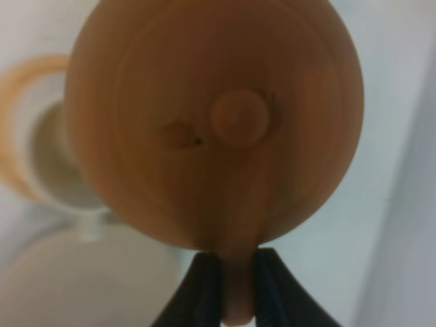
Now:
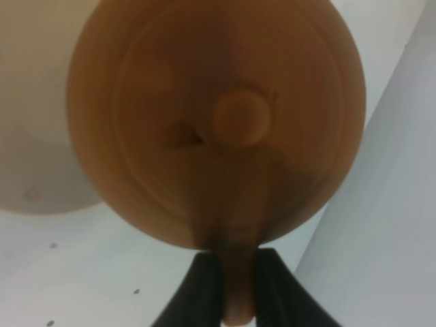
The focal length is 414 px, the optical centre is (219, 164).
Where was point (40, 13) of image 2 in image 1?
[43, 233]
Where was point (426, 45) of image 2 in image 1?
[398, 185]
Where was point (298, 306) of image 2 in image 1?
on the gripper
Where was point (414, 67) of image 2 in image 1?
[391, 203]
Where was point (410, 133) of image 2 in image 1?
[399, 263]
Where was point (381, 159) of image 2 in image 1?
[378, 287]
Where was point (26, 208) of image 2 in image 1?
out of view
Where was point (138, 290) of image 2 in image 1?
out of view
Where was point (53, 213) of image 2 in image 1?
out of view
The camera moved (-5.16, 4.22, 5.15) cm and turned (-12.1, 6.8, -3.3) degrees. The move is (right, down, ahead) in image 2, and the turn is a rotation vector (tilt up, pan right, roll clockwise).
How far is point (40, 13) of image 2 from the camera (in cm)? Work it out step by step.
Same point in image 1: (43, 233)
Lens distortion: small
With the camera's turn undone = (43, 233) rotated by (12.1, -6.8, 3.3) degrees = (-18, 134)
Shift in y = 134 - 13 = 121 px
Pixels from centre = 134 - 164 = -30 px
Depth = (focal length × move down - pixels from centre × move ahead) / shift = (414 × 4.22 - (-30) × 5.15) / 121 = (1747.08 - (-154.5)) / 121 = 1901.58 / 121 = 15.7 cm
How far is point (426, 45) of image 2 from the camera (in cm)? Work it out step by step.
Same point in image 1: (398, 185)
Lens distortion: small
With the camera's turn undone = (398, 185) rotated by (12.1, -6.8, 3.3) degrees = (345, 107)
Shift in x = 345 - 426 = -81 px
Pixels from centre = 345 - 219 = 126 px
Depth = (focal length × move right - pixels from centre × move ahead) / shift = (414 × (-5.16) - 126 × 5.15) / (-81) = (-2136.24 - 648.9) / (-81) = -2785.14 / (-81) = 34.4 cm
